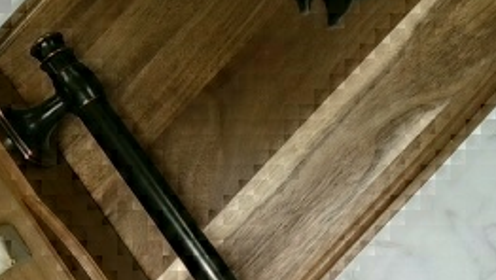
Please tell me the depth of the point at (x=360, y=152) as seen from the camera. Use mm. Just the number.
431
Can you tell me whether the wooden cutting board located at (x=330, y=127) or the point at (x=29, y=181) is closer to the camera?
point at (x=29, y=181)
Range to the point at (x=273, y=123) in mm? Just the number.
436
I want to know how far the point at (x=88, y=237) is from the camera. Use mm. Just the number.
369
Give the depth of the point at (x=239, y=82) relative to the camera. Use mm. Just the number.
440
please estimate depth for the point at (x=120, y=16)
Use mm. Just the number.
451
How far off is the point at (x=326, y=191) from whoever took this picture in mm? Just the number.
431
